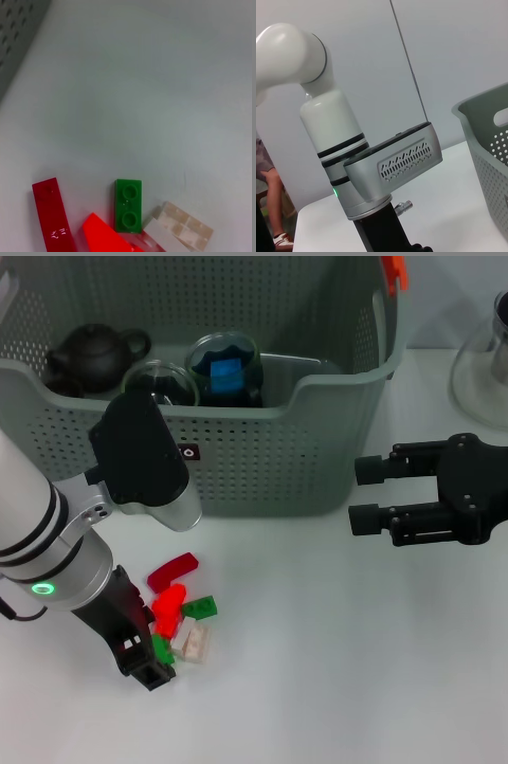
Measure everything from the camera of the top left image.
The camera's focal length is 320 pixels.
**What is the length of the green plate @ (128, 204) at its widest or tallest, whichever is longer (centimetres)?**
3.0cm

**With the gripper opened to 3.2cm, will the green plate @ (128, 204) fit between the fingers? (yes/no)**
Yes

